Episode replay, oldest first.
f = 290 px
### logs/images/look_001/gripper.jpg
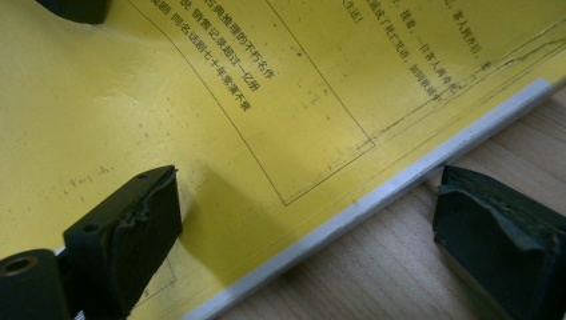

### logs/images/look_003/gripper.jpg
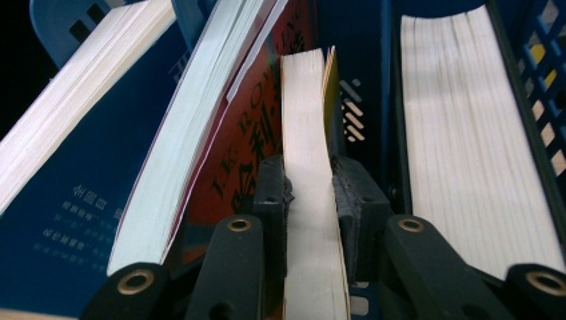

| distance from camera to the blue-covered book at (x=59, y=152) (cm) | 11 |
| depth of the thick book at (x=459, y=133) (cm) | 11 |
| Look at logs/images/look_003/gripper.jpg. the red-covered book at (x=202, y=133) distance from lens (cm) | 9 |
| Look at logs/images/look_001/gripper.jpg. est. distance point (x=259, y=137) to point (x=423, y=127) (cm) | 5 |
